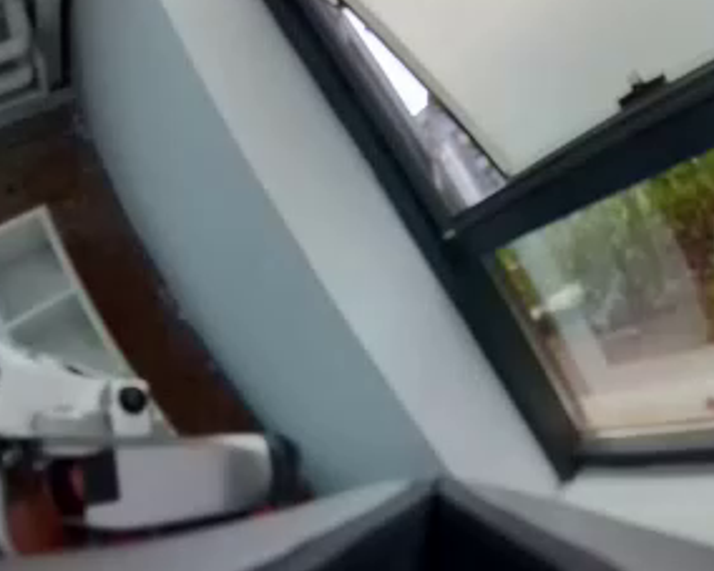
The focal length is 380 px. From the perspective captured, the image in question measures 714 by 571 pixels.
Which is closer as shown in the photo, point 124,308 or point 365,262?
point 365,262

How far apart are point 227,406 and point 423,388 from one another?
122.0cm

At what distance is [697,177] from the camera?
544mm

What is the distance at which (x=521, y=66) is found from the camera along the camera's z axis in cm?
74.8

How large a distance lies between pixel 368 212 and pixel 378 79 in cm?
34.8

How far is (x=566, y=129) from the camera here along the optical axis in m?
0.788

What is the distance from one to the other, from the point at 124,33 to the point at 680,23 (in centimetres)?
128.2

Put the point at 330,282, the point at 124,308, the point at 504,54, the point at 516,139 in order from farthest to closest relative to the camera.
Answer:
the point at 124,308
the point at 516,139
the point at 504,54
the point at 330,282

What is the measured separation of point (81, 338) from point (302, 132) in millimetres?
1225

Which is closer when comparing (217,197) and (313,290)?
(313,290)

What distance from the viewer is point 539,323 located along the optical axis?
96.8cm

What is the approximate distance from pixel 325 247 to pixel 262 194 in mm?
145

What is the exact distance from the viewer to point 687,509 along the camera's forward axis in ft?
1.626

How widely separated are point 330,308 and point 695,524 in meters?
0.819

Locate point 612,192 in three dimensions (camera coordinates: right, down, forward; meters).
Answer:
(0.396, -0.153, 0.502)

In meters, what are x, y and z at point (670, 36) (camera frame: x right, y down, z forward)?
(0.595, -0.516, 0.515)

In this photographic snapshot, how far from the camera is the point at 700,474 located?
20.97 inches

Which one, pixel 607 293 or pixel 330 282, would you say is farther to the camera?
pixel 607 293

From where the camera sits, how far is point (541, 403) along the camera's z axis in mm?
815

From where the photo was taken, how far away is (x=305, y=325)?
0.786 m

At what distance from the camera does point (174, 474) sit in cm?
11.7

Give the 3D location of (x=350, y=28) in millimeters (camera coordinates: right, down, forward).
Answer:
(-35, -620, 832)

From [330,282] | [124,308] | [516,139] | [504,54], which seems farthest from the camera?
[124,308]
